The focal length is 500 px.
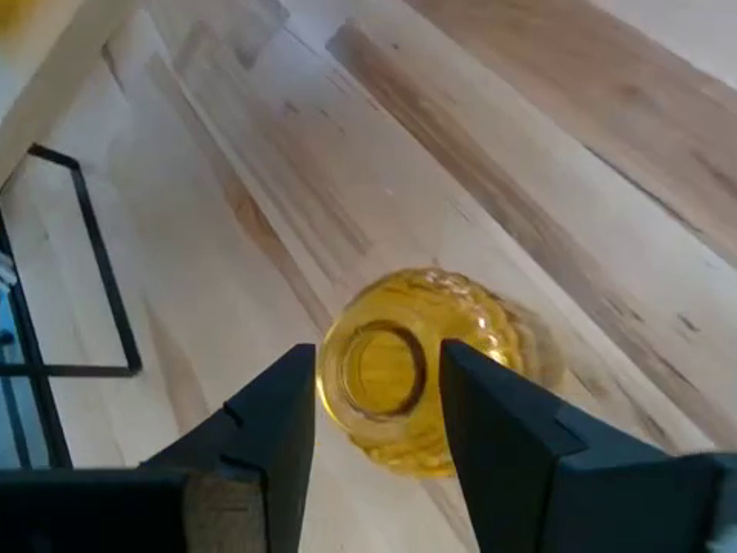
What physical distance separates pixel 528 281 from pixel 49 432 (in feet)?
1.147

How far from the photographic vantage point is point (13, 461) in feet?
6.099

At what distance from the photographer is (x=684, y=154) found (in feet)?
0.620

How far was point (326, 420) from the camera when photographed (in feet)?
0.791

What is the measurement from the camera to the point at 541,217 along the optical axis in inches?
8.23

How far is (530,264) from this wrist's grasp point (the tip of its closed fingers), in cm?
11.9

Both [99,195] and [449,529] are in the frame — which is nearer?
[449,529]

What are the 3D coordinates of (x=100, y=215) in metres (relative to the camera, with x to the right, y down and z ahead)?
(-0.204, -0.046, 0.363)

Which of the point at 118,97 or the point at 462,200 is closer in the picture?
the point at 462,200

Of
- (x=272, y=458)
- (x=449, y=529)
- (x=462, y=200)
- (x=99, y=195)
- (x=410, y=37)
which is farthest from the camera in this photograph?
(x=99, y=195)

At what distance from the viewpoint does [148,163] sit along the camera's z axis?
0.344m

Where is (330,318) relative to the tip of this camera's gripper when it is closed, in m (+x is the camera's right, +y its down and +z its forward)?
(-0.021, 0.002, 0.139)

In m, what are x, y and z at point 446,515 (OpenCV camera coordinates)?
(0.031, 0.098, 0.207)

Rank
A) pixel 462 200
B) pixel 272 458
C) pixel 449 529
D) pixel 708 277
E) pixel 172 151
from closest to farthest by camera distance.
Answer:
pixel 272 458 < pixel 708 277 < pixel 449 529 < pixel 462 200 < pixel 172 151

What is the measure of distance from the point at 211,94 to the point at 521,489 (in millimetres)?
319

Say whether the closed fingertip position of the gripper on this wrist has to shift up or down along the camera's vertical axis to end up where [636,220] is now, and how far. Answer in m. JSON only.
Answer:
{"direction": "up", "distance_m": 0.040}

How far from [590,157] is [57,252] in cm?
38.5

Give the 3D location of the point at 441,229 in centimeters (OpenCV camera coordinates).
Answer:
(3.2, -2.1, 22.9)

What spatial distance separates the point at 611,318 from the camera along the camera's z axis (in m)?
0.191

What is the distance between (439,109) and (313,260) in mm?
96

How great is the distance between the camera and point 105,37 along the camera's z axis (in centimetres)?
14.1

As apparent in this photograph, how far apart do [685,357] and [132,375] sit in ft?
0.977

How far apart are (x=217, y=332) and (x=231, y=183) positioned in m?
0.091

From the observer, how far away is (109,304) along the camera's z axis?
1.111 feet

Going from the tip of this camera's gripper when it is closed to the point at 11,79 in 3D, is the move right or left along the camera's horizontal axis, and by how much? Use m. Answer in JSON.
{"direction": "left", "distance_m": 0.113}

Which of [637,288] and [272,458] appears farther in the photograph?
[637,288]

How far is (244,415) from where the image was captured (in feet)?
0.227
